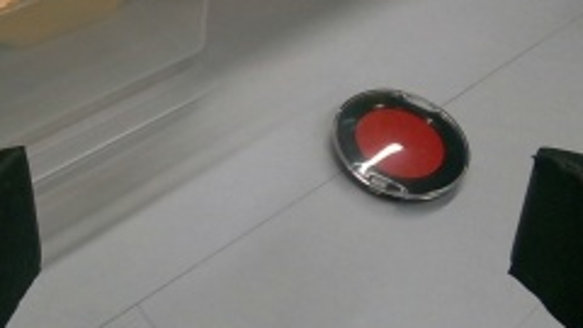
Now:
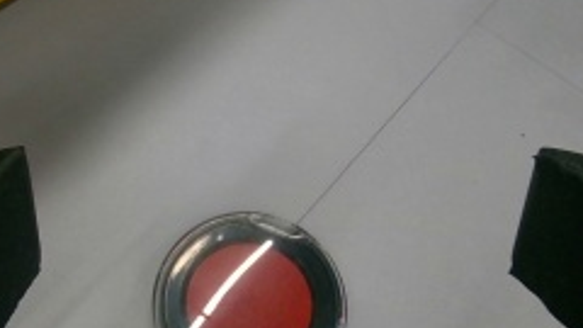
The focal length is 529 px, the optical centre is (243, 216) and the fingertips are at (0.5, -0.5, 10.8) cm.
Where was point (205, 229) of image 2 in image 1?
[370, 97]
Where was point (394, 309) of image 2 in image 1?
[503, 172]
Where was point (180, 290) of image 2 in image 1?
[352, 128]
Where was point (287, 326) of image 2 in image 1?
[427, 160]
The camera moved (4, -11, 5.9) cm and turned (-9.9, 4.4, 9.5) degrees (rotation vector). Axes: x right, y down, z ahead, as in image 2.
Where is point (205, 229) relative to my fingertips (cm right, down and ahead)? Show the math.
Match in image 1: (370, 97)
Lens distortion: small
Corrected for the turn = (370, 97) rotated by (9.9, -4.4, -9.5) degrees = (304, -18)
Disparity in y = -18 - 229 = -247 px
Pixels from centre = -18 - 216 = -234 px
Depth = (focal length × move down - pixels from centre × move ahead) / disparity = (529 × (-11) - (-234) × 5.9) / (-247) = (-5819 - (-1380.6)) / (-247) = -4438.4 / (-247) = 18.0 cm
Right of the camera = (x - centre x) × depth / focal length = (205 - 243) × 18.0 / 529 = -1.3 cm
Down from the camera = (y - centre y) × depth / focal length = (229 - 216) × 18.0 / 529 = 0.4 cm
From the fingertips = (right, down, depth) - fingertips = (-1.3, 0.4, 18.0) - (0.5, -0.5, 10.8) = (-1.8, 0.9, 7.2) cm
Would the fingertips close on that exact spot? no
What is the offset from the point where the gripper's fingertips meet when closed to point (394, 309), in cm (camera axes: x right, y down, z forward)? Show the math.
Match in image 1: (503, 172)
Lens distortion: small
Corrected for the turn = (503, 172) rotated by (9.9, -4.4, -9.5) degrees = (444, 41)
Disparity in y = 41 - 309 = -268 px
Pixels from centre = 41 - 216 = -175 px
Depth = (focal length × move down - pixels from centre × move ahead) / disparity = (529 × (-11) - (-175) × 5.9) / (-268) = (-5819 - (-1032.5)) / (-268) = -4786.5 / (-268) = 17.9 cm
Right of the camera = (x - centre x) × depth / focal length = (394 - 243) × 17.9 / 529 = 5.1 cm
Down from the camera = (y - centre y) × depth / focal length = (309 - 216) × 17.9 / 529 = 3.1 cm
From the fingertips = (right, down, depth) - fingertips = (5.1, 3.1, 17.9) - (0.5, -0.5, 10.8) = (4.6, 3.6, 7.1) cm
Would the fingertips close on that exact spot? no
